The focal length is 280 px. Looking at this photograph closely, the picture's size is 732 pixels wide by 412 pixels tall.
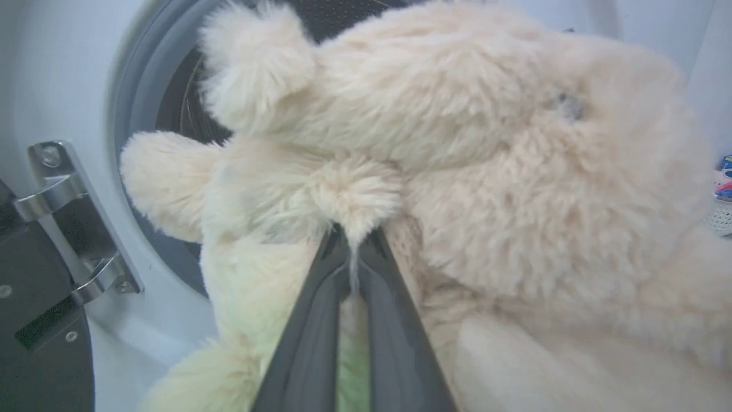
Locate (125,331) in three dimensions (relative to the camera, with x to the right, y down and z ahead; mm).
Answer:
(-222, 124, 251)

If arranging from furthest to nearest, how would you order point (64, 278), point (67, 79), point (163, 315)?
1. point (163, 315)
2. point (64, 278)
3. point (67, 79)

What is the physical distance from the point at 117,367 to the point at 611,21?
0.513 m

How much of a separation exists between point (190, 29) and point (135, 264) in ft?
0.635

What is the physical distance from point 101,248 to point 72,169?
67 mm

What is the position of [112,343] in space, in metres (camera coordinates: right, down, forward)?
(-0.233, 0.134, 0.248)

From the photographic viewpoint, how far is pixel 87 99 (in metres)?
0.174

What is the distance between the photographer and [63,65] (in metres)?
0.163

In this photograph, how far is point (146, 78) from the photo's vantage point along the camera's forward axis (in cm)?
17.5

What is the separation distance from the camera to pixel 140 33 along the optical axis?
0.534ft

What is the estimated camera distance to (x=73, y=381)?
0.645 feet

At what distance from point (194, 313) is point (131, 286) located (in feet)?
0.190

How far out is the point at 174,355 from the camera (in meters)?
0.274

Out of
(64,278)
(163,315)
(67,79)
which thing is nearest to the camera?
(67,79)

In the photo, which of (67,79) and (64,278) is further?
(64,278)

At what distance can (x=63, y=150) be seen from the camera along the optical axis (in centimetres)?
18.2

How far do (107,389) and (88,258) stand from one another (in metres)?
0.160

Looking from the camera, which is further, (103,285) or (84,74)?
(103,285)

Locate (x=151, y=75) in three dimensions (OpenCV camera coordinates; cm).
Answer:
(-13.7, -8.0, 17.5)

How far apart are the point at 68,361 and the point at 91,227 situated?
0.100m

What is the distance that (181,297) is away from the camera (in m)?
0.253

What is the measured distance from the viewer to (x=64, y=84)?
0.552 feet

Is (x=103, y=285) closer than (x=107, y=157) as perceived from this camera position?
No
